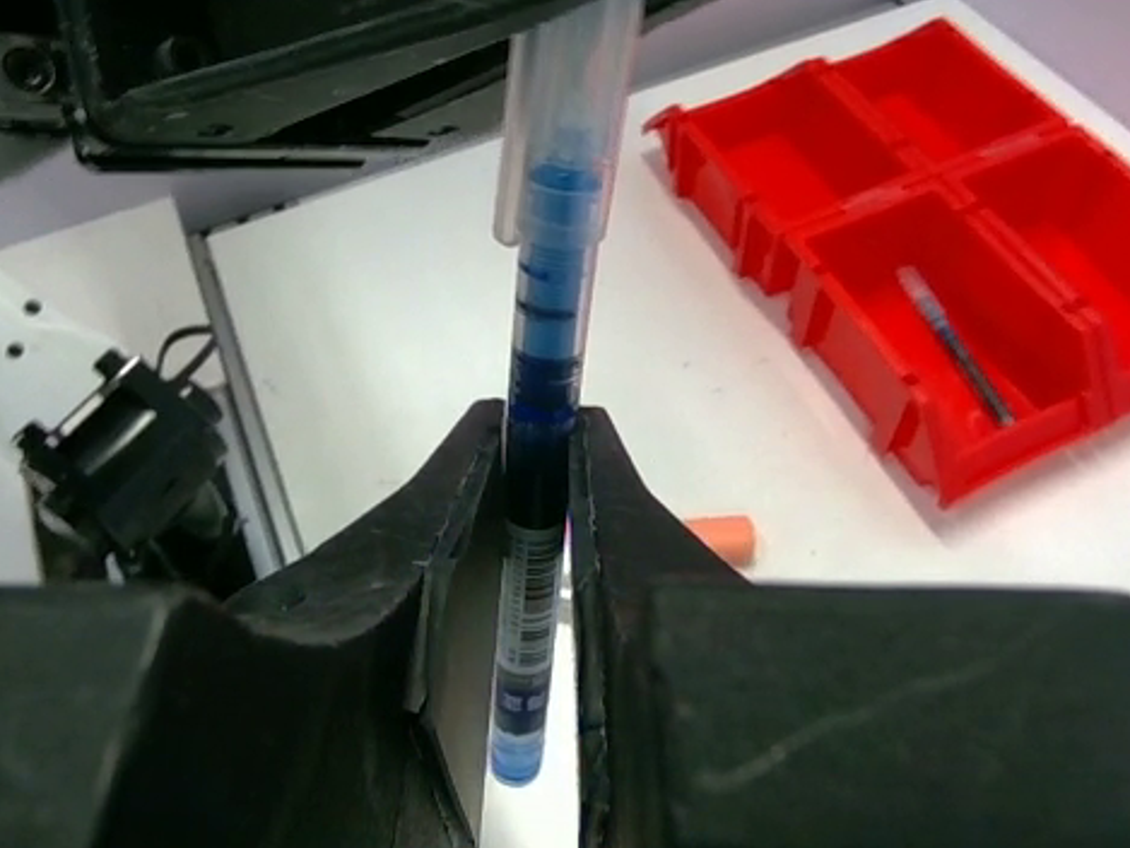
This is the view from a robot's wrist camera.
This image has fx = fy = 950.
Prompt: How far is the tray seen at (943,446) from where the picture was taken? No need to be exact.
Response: I'd say 51 cm.

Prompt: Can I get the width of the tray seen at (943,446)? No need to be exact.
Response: Roughly 31 cm.

